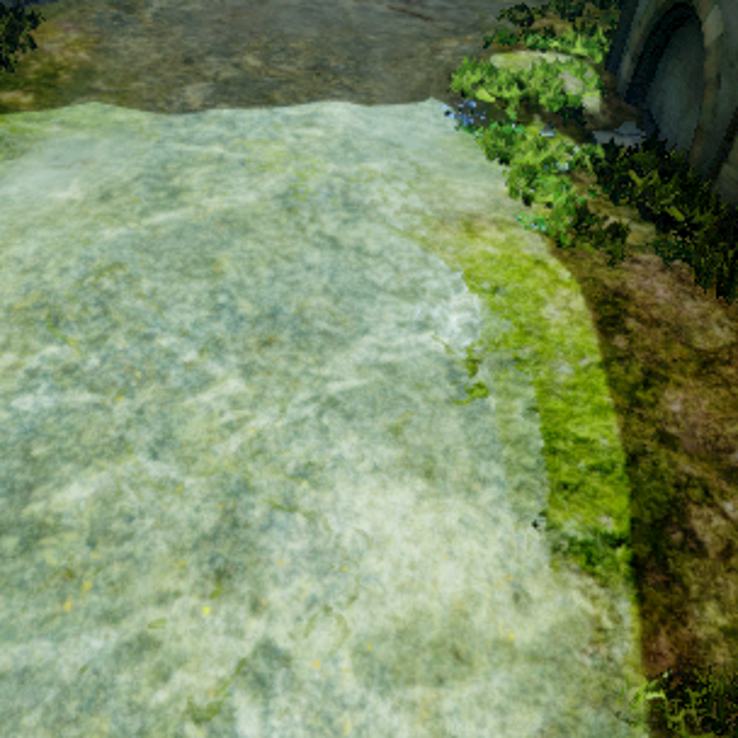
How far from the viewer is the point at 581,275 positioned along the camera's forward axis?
27.2 ft

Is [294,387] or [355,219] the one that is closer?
[294,387]

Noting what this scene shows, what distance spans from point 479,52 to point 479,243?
5.53 m

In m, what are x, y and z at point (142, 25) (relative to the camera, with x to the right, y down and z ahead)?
(-3.89, -5.88, 12.45)

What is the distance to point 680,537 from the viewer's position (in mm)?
6536

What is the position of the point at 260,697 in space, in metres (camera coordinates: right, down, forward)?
(-0.67, 1.99, 5.48)

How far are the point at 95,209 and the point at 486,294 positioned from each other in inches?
170

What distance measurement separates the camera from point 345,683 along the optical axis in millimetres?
5593

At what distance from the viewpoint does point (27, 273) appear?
24.6ft

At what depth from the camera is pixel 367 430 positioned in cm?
663

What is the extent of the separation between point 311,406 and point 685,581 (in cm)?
321

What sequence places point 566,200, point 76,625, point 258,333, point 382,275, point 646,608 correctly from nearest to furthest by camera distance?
point 76,625 < point 646,608 < point 258,333 < point 382,275 < point 566,200

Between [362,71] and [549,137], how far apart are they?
3.22 metres

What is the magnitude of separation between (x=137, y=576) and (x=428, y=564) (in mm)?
2025

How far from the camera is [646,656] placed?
5.98 m

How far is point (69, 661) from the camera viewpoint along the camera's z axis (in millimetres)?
5423

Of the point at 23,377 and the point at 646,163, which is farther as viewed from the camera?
the point at 646,163

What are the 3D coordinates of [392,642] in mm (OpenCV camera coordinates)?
(165, 1751, 5733)

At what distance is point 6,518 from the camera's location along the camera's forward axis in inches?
230

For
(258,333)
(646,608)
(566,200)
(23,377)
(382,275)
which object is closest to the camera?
(646,608)

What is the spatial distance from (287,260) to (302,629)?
143 inches

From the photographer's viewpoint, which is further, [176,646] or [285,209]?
[285,209]

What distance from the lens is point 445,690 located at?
5637mm
